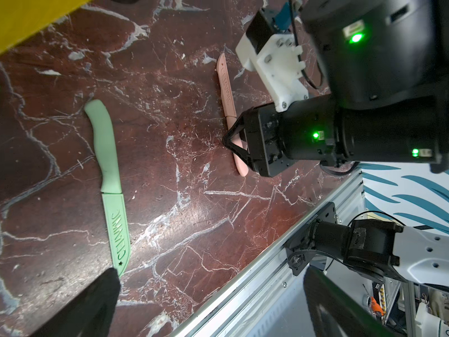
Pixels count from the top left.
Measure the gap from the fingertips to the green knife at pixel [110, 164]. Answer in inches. ~5.8 in
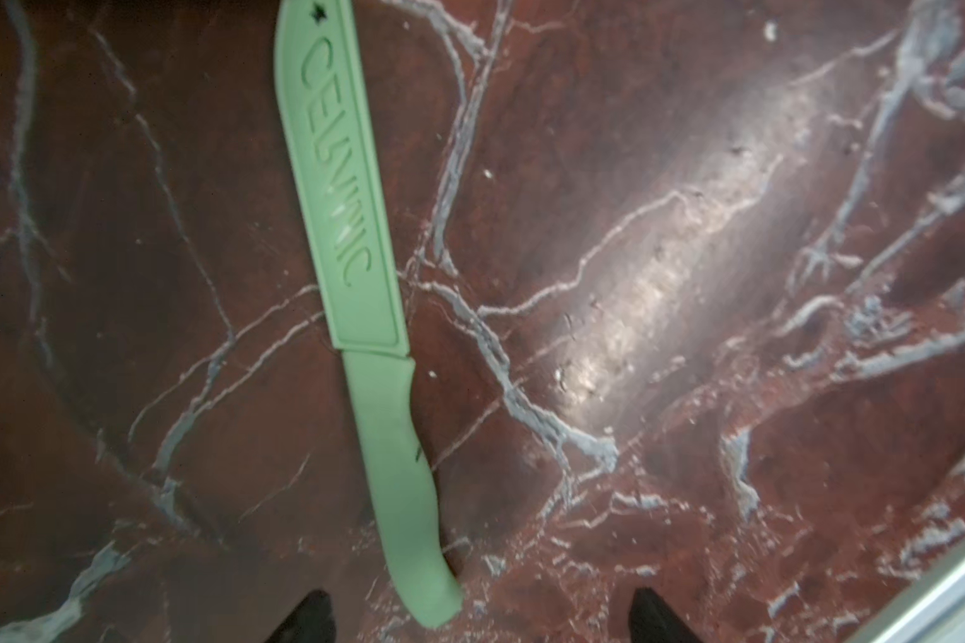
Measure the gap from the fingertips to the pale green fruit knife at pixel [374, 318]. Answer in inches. ~2.7 in
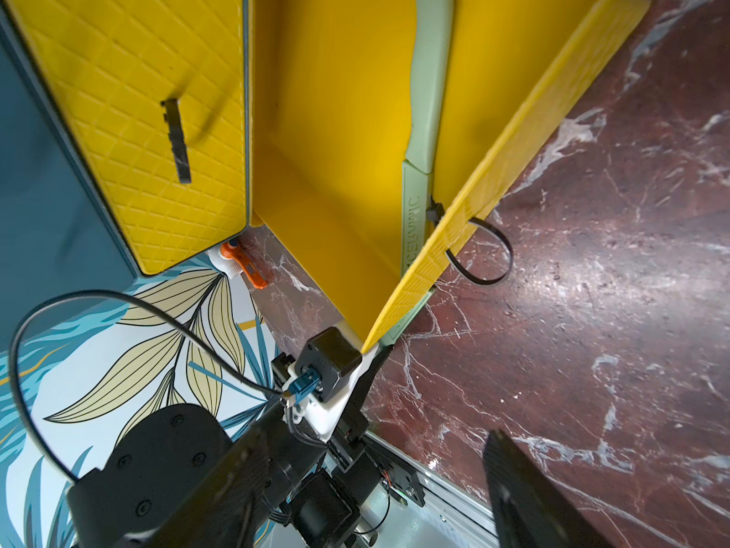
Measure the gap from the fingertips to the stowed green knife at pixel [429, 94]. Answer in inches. ~5.9 in
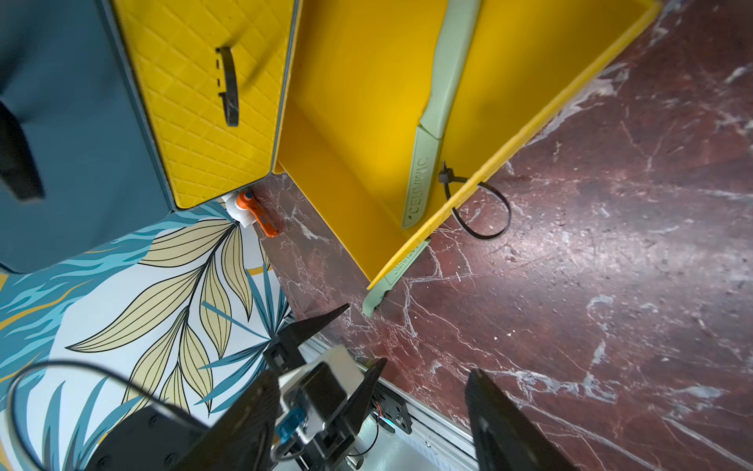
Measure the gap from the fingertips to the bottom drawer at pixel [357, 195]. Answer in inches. ~6.6 in
